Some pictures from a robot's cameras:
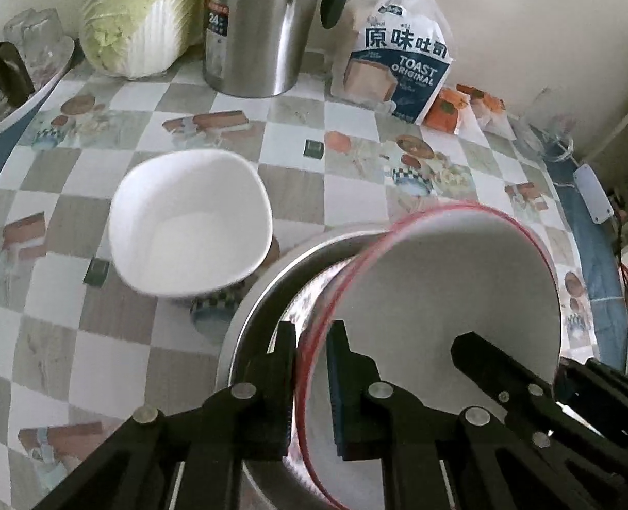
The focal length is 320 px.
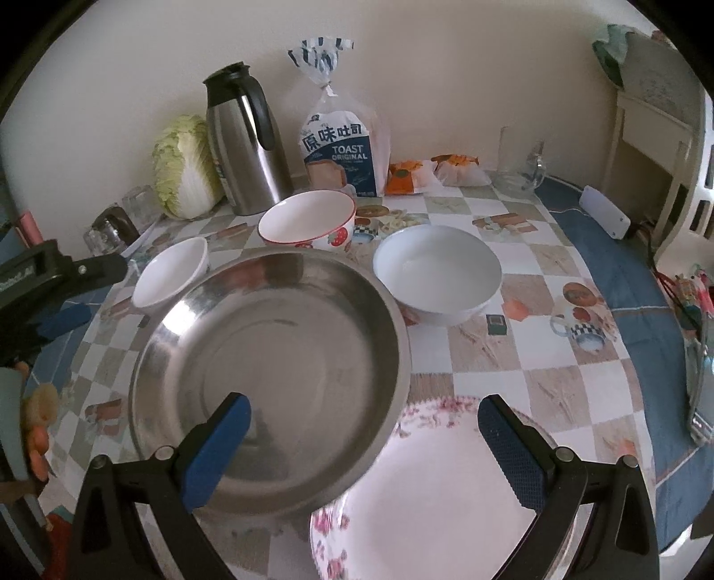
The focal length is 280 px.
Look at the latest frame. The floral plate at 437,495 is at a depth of 15.5 cm.
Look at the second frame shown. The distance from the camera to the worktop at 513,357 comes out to 22.0 cm.
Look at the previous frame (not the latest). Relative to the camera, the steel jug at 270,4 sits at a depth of 24.4 cm.
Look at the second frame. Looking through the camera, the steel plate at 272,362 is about 21.4 cm away.
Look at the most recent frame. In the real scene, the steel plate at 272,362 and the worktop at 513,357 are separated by 21.1 cm, point to point.
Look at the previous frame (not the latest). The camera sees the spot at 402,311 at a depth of 14.4 cm.
